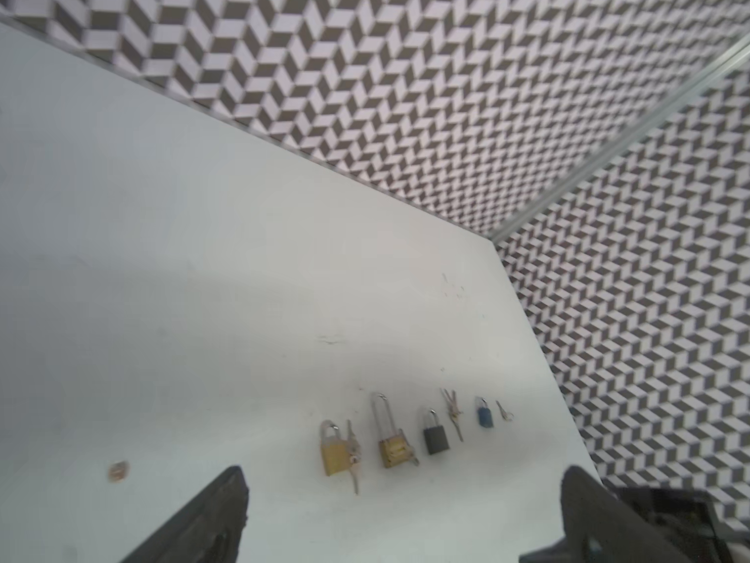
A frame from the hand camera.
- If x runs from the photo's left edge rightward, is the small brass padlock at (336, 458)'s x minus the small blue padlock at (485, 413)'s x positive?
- No
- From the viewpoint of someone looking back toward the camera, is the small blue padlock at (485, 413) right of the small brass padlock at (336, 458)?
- No
